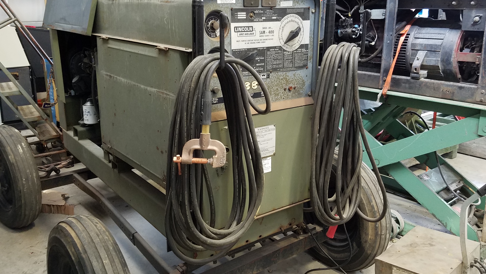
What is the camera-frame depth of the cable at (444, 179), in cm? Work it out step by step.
Edges: (434, 152), (465, 200)
True span across the view ≈ 39.3 cm
Apparent span = sqrt((465 - 434)^2 + (200 - 152)^2) = 57 px
Focal length ≈ 440 px
Depth = focal length * true span / apparent span = 440 * 39.3 / 57 = 303.4 cm
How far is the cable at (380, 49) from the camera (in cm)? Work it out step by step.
Edges: (360, 62), (407, 22)
True span across the view ≈ 44.4 cm
Apparent span = sqrt((407 - 360)^2 + (62 - 22)^2) = 62 px
Depth = focal length * true span / apparent span = 440 * 44.4 / 62 = 315.1 cm
